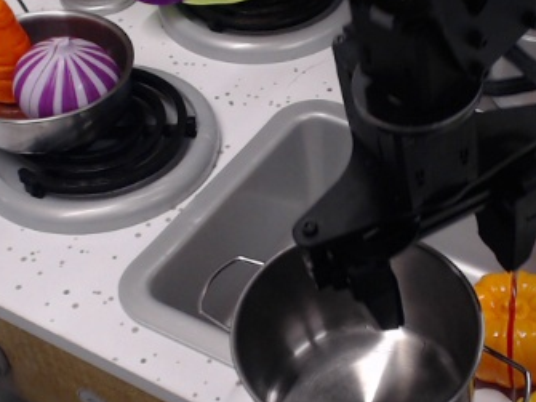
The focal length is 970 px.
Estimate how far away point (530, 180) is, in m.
0.339
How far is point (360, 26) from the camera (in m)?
0.274
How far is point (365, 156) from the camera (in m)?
0.338
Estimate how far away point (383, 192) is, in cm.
32.7
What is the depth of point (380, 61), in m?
0.280
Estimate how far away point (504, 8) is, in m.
0.266
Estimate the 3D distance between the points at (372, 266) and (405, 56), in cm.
8.7
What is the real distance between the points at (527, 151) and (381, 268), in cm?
6.6
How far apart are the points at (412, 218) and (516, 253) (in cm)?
5.0
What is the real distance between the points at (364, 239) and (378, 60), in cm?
7.3
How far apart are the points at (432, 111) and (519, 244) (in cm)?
9.9
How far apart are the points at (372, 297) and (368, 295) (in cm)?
0.2
